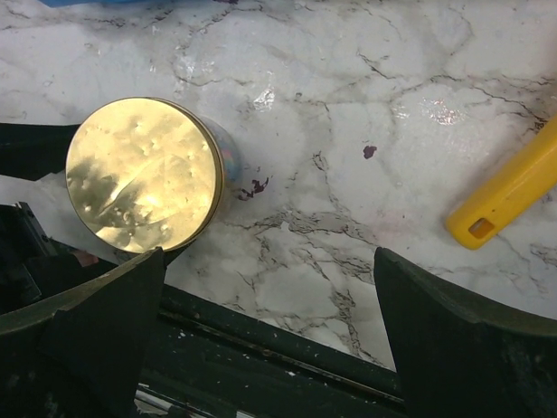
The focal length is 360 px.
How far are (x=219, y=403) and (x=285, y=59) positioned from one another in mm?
259

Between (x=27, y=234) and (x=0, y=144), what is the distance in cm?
6.3

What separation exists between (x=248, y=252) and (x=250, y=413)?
5.00 inches

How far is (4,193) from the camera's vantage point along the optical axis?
281 millimetres

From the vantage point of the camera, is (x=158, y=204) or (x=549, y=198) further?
(x=549, y=198)

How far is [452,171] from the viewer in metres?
0.23

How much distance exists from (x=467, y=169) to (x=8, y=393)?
24.3 cm

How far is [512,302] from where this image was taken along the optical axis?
0.758 ft

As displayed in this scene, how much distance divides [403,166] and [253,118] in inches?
4.16

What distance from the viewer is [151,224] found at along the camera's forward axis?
0.619 ft

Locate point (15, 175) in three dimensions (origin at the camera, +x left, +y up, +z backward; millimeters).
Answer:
(171, 22, -230)

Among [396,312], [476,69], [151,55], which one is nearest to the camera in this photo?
[396,312]

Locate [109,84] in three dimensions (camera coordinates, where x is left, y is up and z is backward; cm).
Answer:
(12.2, 9.0, -25.7)

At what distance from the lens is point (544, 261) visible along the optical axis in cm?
22.5

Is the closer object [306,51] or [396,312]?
[396,312]

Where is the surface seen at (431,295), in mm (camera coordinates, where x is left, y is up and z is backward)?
(-41, -23, -93)

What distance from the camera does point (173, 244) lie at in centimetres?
18.9

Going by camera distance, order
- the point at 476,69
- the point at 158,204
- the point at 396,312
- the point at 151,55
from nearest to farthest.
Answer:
1. the point at 396,312
2. the point at 158,204
3. the point at 476,69
4. the point at 151,55

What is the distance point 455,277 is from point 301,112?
15.1cm

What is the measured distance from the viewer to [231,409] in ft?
0.89

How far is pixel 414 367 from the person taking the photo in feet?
0.34

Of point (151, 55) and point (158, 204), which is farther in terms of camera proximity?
point (151, 55)

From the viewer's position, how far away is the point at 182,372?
0.28 m
